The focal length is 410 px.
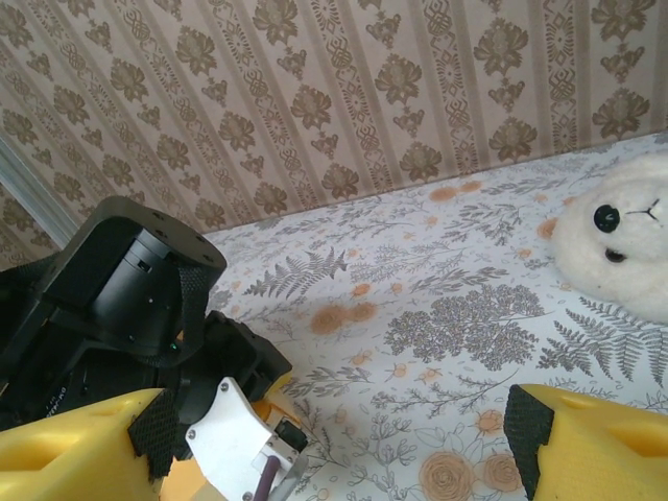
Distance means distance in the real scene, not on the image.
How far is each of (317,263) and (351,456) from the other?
0.951ft

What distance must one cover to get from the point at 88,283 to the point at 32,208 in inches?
33.28

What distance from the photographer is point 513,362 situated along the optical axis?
1.157 feet

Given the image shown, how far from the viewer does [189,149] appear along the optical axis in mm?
733

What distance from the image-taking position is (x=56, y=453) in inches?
2.74

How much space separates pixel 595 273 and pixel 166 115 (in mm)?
674

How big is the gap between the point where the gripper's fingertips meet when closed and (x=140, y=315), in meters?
0.140

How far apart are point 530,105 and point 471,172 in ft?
0.420

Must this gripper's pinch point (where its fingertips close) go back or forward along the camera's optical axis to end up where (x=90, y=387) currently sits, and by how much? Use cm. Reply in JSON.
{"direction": "forward", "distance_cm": 10.4}

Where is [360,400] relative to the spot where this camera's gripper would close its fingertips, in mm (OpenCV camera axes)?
(21, 103, 284)

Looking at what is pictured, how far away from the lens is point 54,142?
77.9 cm

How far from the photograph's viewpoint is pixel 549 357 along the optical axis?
1.129ft

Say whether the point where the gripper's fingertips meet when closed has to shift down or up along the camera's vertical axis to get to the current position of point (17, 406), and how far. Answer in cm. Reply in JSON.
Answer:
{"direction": "down", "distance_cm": 3.8}

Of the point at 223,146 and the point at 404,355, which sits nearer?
the point at 404,355

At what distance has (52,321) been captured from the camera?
0.183 meters

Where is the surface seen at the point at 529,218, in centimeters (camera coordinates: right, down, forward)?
(23.5, -3.8, 49.5)

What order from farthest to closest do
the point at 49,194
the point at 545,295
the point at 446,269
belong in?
the point at 49,194 > the point at 446,269 > the point at 545,295

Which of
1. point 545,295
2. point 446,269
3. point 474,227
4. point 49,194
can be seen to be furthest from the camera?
point 49,194

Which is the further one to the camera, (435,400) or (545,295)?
(545,295)

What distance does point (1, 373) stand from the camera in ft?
0.565

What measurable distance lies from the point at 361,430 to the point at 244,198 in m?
0.532

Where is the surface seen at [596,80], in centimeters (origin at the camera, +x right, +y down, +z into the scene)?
(35.2, -23.0, 54.6)

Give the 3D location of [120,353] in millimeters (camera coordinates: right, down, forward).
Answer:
(-114, 54, 213)

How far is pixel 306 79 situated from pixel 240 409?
0.513m

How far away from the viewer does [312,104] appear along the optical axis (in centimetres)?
64.0

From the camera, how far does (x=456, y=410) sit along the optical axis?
0.336m

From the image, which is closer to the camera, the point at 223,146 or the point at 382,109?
the point at 382,109
